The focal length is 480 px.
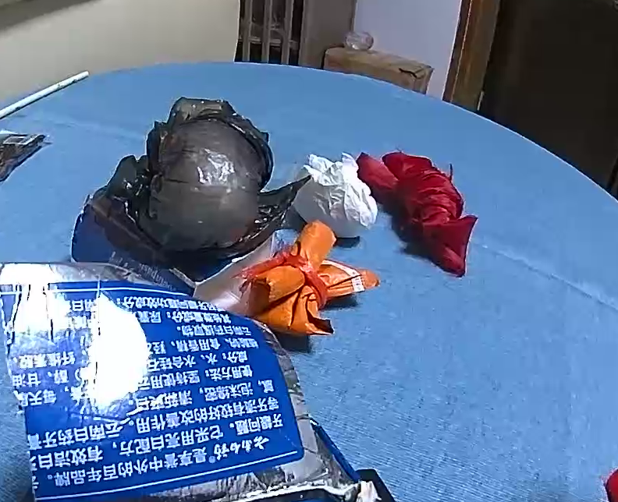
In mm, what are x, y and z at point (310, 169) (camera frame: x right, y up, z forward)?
(2, 49, 289)

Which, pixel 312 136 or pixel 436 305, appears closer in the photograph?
pixel 436 305

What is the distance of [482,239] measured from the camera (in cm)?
34.7

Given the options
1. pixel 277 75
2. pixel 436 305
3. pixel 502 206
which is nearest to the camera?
pixel 436 305

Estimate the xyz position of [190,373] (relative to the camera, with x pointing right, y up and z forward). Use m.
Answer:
(-0.024, -0.025, 0.095)

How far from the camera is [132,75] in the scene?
0.60 metres

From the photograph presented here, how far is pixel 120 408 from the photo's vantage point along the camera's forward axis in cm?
8.4

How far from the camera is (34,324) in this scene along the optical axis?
0.08m

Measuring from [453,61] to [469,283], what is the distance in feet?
7.86

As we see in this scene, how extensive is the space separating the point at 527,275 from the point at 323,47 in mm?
2081

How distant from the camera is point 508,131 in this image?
0.64 m

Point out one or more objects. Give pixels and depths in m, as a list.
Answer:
- red wrapper (423, 201): 0.314 m
- white paper wad (337, 193): 0.284 m
- orange wrapper (298, 287): 0.223 m
- black bag (204, 185): 0.177 m
- blue round table (516, 365): 0.240 m

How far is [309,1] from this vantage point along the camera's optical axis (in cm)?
182.6

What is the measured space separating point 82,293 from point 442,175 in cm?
28.4

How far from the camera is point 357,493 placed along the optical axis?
0.10 meters

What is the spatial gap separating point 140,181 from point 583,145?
2062mm

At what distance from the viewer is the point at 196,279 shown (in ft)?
0.64

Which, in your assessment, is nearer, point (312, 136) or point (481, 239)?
point (481, 239)
